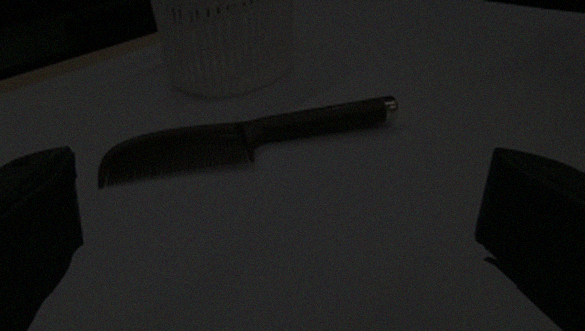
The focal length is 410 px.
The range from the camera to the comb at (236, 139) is 28.7 cm.
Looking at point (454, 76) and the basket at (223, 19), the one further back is point (454, 76).
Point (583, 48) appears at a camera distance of 45.0 cm.
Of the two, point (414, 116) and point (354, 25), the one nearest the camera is point (414, 116).
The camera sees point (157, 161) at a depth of 26.8 cm.
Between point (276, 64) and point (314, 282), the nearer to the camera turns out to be point (314, 282).
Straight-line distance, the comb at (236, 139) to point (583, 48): 38.8 cm.
